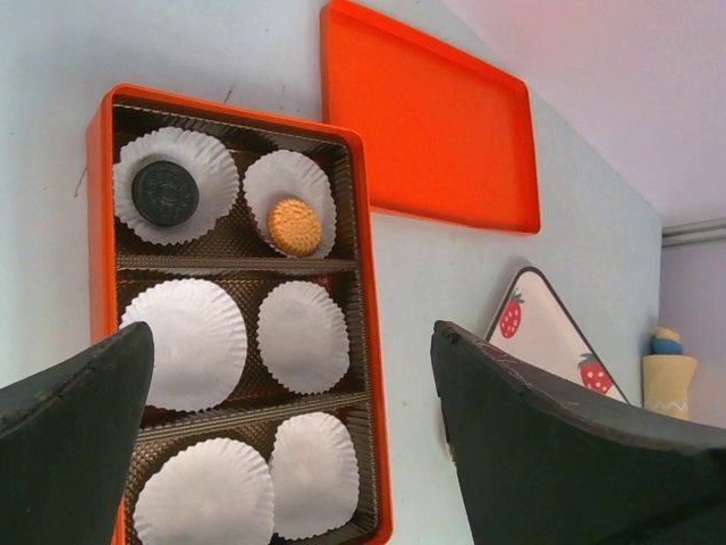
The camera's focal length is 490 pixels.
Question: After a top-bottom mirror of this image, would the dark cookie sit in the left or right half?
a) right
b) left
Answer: b

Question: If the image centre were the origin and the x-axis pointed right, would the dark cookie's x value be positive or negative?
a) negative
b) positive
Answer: a

